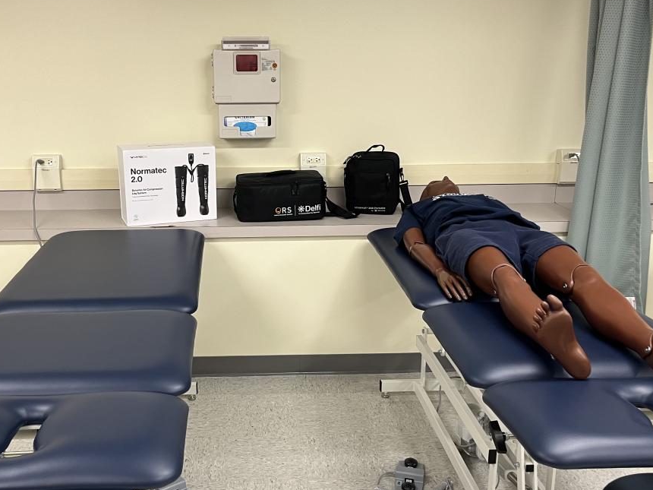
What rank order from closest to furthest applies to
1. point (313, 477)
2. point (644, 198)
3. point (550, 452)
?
point (550, 452) → point (313, 477) → point (644, 198)

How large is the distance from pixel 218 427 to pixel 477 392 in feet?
3.20

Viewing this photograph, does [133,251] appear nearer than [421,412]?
Yes

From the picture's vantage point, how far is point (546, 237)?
2135 mm

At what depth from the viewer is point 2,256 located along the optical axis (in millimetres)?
2548

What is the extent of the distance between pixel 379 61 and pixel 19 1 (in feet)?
4.81

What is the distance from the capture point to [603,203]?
2.60 m

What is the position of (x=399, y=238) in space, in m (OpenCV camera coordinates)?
(0.25, -0.02, 2.38)

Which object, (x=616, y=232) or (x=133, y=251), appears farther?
(x=616, y=232)

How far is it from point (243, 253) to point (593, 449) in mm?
1699

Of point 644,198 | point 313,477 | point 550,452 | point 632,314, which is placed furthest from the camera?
point 644,198

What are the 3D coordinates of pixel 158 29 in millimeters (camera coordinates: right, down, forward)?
(-680, -872, 2708)

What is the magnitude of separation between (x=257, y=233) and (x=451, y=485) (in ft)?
3.75

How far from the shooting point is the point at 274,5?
2744mm

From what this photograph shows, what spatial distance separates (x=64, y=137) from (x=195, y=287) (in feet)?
4.13

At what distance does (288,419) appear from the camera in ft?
8.32

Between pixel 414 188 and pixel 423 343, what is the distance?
82 cm

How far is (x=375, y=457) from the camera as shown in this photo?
7.59 feet

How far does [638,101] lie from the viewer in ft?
8.28

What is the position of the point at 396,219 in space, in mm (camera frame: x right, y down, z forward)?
(283, -105, 2794)

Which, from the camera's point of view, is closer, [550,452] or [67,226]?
[550,452]

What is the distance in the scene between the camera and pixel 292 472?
7.27 ft

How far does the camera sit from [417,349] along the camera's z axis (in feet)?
8.80
